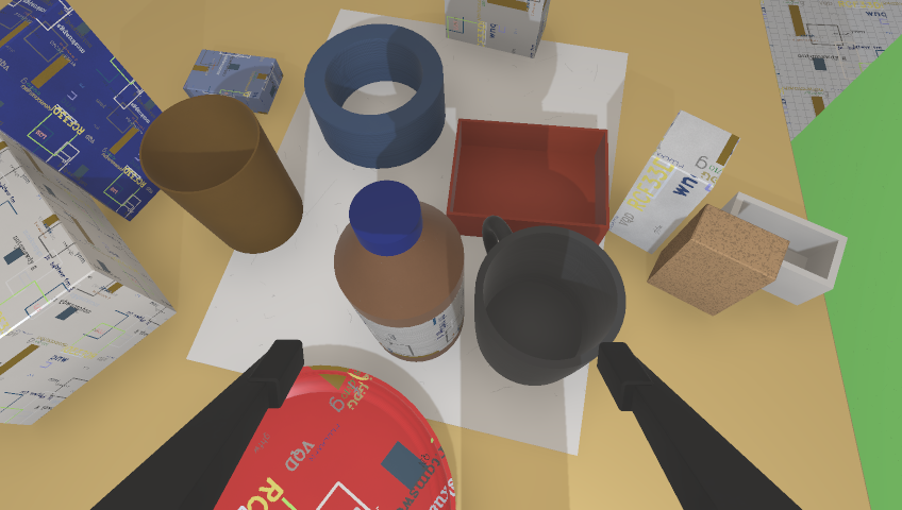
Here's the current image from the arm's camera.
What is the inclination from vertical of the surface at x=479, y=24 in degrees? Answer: 0
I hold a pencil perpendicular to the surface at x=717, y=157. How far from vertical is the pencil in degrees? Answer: 0
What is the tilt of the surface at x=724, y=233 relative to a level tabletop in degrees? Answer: 0
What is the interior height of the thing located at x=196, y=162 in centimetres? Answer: 9.3
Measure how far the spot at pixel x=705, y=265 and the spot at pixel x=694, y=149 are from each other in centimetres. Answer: 7.1
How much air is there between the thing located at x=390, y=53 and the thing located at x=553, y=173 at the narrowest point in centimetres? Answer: 1.8
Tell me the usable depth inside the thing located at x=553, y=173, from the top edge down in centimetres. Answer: 3.1
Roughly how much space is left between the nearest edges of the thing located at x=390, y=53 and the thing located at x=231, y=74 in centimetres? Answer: 4.6
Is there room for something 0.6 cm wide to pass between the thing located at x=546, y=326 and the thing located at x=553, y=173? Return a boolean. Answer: True
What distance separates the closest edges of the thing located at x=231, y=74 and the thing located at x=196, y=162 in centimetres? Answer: 6.4
